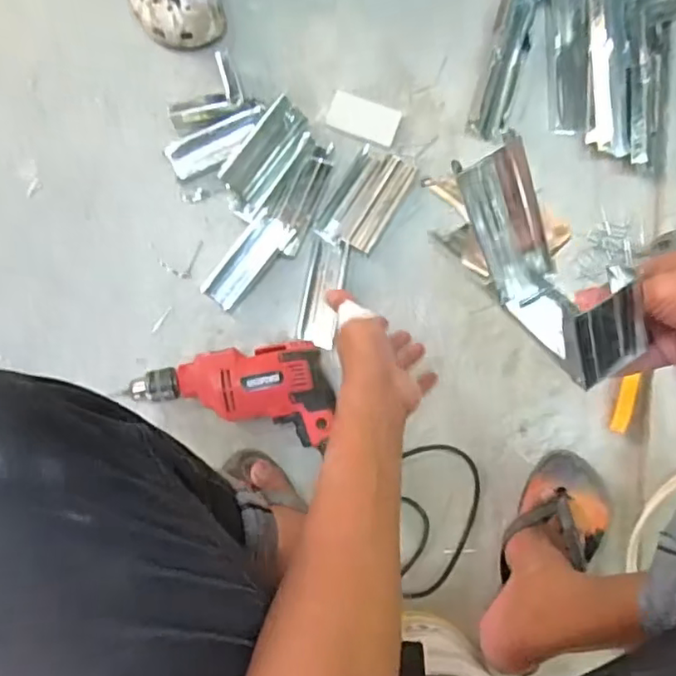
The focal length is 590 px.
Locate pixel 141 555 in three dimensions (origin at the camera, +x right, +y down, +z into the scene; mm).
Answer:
(-103, 114, 310)

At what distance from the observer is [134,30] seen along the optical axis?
2.656 ft

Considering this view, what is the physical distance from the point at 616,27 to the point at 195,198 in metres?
0.589

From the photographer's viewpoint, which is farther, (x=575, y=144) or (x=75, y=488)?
(x=575, y=144)

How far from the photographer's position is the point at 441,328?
0.778 metres

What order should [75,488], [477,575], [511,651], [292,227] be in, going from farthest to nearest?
[292,227] → [477,575] → [511,651] → [75,488]

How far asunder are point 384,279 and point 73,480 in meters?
0.550

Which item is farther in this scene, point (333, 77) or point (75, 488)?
point (333, 77)

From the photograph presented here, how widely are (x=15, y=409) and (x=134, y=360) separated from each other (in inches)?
19.22

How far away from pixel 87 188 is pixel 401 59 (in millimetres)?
459

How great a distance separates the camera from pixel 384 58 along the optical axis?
0.820 m

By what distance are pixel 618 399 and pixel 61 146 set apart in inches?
31.14

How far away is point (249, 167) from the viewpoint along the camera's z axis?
2.508 feet

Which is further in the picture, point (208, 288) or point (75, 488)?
point (208, 288)

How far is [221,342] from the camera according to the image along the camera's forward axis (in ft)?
2.478

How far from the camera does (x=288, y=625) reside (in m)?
0.324

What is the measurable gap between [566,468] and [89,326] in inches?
24.24

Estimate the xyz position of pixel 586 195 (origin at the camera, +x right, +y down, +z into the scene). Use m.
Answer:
(0.335, -0.192, 0.798)

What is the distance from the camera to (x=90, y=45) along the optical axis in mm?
812

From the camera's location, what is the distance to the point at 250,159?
763mm

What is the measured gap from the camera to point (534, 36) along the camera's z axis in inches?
32.02

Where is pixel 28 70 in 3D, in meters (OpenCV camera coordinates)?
(-0.423, -0.366, 0.810)

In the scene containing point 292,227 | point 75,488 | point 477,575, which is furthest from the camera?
point 292,227
